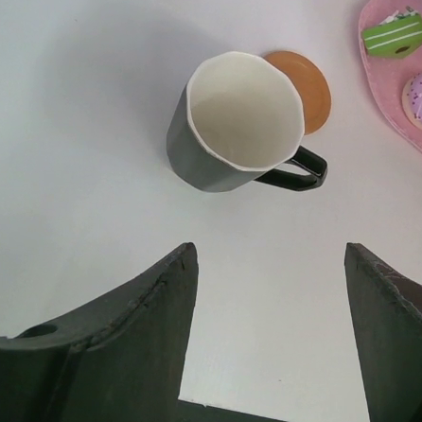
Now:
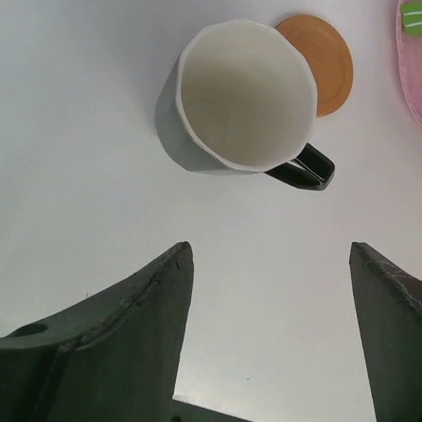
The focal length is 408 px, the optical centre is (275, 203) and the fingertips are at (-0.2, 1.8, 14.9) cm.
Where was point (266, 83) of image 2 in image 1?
[258, 104]
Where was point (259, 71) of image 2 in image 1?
[251, 94]
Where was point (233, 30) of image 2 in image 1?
[227, 61]
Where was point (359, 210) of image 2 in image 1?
[356, 213]
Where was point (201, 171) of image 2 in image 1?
[213, 186]
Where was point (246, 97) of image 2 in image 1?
[242, 122]
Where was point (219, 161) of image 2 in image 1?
[229, 165]
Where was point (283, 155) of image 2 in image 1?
[281, 156]
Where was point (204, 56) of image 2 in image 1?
[206, 86]
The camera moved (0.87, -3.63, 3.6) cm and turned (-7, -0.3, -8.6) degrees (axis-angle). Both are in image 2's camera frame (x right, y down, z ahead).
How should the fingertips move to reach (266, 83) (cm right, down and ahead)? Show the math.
In image 1: (258, 104)
Lens distortion: small
Corrected for the turn = (258, 104) rotated by (7, 0.3, 8.6) degrees = (279, 48)
Shift in y = 48 - 83 = -35 px
Pixels from centre = 48 - 203 = -155 px
Depth = (focal length * move down - pixels from centre * move ahead) / shift = (408 * (-3.63) - (-155) * 3.6) / (-35) = (-1481.04 - (-558)) / (-35) = -923.04 / (-35) = 26.4 cm
Right of the camera = (x - centre x) * depth / focal length = (266 - 275) * 26.4 / 408 = -0.6 cm
Down from the camera = (y - centre y) * depth / focal length = (83 - 203) * 26.4 / 408 = -7.8 cm
From the fingertips = (right, down, depth) - fingertips = (-0.6, -7.8, 26.4) - (-0.2, 1.8, 14.9) = (-0.4, -9.6, 11.5) cm
Between the fingers? no
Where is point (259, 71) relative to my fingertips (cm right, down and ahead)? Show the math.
In image 1: (251, 94)
Lens distortion: small
Corrected for the turn = (251, 94) rotated by (7, 0.3, 8.6) degrees = (273, 36)
Shift in y = 36 - 71 = -35 px
Pixels from centre = 36 - 203 = -167 px
Depth = (focal length * move down - pixels from centre * move ahead) / shift = (408 * (-3.63) - (-167) * 3.6) / (-35) = (-1481.04 - (-601.2)) / (-35) = -879.84 / (-35) = 25.1 cm
Right of the camera = (x - centre x) * depth / focal length = (259 - 275) * 25.1 / 408 = -1.0 cm
Down from the camera = (y - centre y) * depth / focal length = (71 - 203) * 25.1 / 408 = -8.1 cm
From the fingertips = (right, down, depth) - fingertips = (-1.0, -8.1, 25.1) - (-0.2, 1.8, 14.9) = (-0.8, -9.9, 10.2) cm
Between the fingers? no
